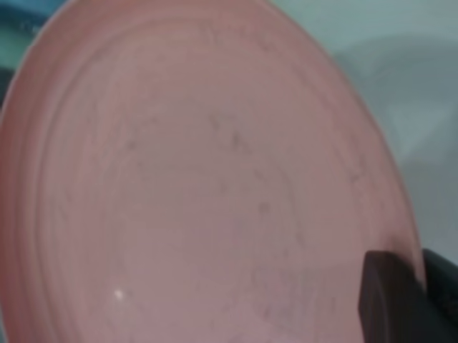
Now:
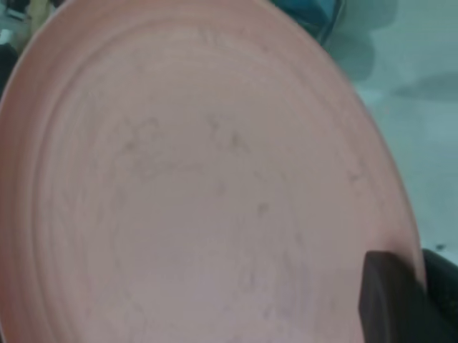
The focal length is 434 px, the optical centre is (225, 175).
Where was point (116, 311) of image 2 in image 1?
out of view
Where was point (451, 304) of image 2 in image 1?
on the gripper
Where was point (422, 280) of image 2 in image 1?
on the gripper
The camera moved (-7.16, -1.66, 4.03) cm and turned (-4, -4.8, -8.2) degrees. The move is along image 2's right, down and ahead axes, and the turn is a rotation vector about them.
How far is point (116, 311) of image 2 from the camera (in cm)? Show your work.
Same point in image 1: out of view, so can't triangulate
Estimated depth ~ 18.4 cm
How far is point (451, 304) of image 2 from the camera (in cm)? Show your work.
Same point in image 1: it moves with the camera, so can't triangulate
Estimated depth ~ 10.6 cm
